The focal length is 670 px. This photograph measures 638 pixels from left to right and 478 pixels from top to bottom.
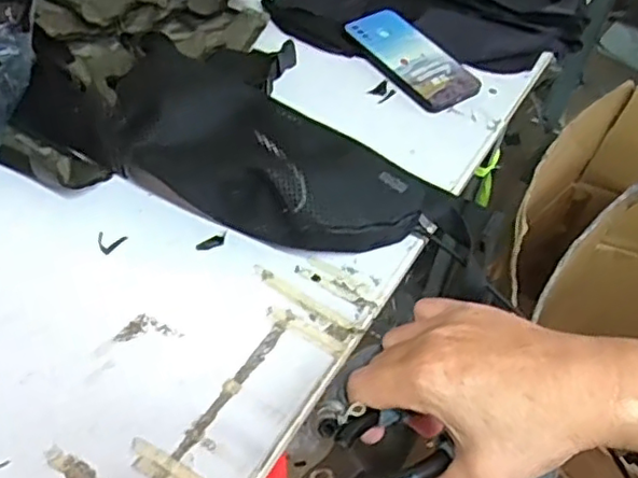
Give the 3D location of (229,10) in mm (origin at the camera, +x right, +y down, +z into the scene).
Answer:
(-101, -257, 749)

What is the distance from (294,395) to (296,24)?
458 mm

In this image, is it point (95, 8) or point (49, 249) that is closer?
point (49, 249)

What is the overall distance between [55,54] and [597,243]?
3.096 feet

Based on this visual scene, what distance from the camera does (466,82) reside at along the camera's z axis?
71.7cm

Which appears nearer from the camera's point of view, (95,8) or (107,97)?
(107,97)

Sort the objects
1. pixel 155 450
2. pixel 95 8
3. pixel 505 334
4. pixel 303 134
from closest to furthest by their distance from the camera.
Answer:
pixel 505 334 → pixel 155 450 → pixel 303 134 → pixel 95 8

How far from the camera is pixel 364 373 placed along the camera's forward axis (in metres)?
0.358

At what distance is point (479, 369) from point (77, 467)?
278 millimetres

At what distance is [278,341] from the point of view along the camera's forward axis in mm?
512

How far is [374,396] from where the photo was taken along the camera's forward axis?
13.66 inches

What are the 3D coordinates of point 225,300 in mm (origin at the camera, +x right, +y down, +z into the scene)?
(-75, 50, 534)

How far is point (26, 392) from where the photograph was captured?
0.468m

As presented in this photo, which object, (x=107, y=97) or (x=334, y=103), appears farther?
(x=334, y=103)

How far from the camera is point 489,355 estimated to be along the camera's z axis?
0.329m

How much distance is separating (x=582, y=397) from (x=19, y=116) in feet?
1.754

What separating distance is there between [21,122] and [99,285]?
0.196 meters

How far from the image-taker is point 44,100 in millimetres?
612

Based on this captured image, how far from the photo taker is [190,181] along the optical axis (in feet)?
1.765

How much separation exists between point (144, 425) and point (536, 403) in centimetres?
27.3

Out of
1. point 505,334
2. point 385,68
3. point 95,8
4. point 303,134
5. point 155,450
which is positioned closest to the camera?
point 505,334

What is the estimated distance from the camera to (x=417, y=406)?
331 millimetres

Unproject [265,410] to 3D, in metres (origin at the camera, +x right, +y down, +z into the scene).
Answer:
(-0.038, 0.123, 0.476)
